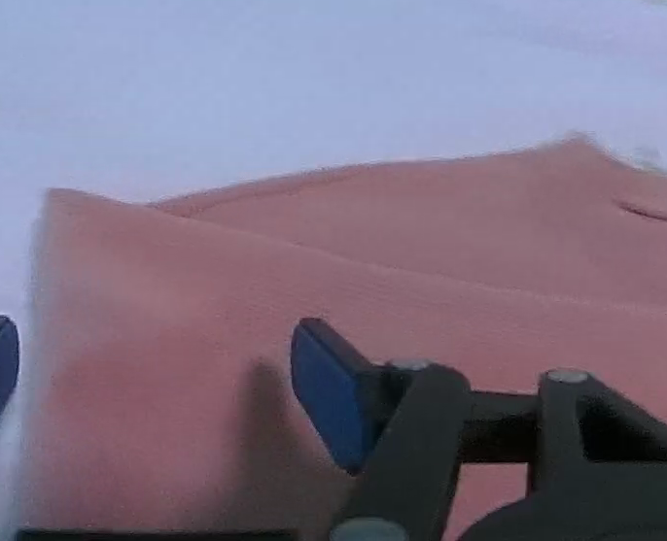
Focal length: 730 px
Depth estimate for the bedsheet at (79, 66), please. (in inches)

10.1 inches

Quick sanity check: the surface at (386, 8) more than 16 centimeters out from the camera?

Yes

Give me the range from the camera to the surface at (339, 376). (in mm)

122 millimeters

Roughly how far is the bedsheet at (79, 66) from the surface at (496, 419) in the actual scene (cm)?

21.7 centimeters

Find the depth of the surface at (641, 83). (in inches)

12.7 inches

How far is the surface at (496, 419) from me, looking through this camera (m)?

0.104 meters

